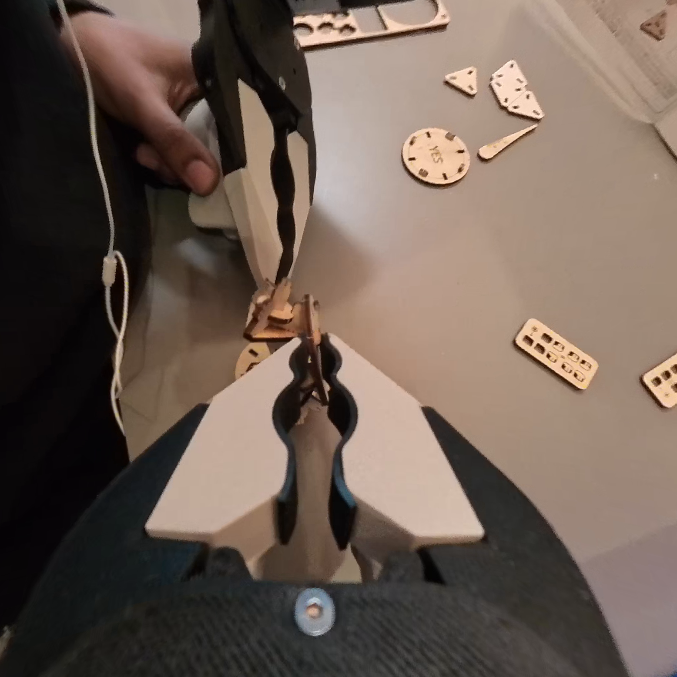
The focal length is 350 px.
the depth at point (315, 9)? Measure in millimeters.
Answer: 208
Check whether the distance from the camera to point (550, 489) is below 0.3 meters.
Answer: Yes
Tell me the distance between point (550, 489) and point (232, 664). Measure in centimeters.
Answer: 23.1
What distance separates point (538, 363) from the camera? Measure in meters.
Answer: 0.244
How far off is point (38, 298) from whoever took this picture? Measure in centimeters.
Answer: 16.1
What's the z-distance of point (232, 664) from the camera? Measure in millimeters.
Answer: 40
